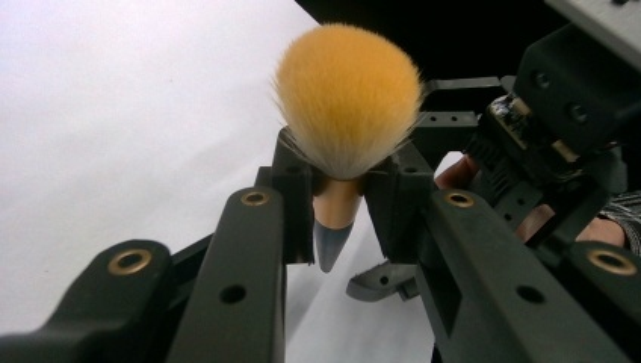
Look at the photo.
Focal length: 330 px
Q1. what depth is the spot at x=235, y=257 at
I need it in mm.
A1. Somewhere near 61 millimetres.

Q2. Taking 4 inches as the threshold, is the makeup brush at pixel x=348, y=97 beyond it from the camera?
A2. No

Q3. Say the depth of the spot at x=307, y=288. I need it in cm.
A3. Depth: 22.4 centimetres.

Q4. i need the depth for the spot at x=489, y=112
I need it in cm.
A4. It's about 15.8 centimetres away.

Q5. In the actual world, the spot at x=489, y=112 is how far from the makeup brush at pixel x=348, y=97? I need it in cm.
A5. roughly 11.3 centimetres

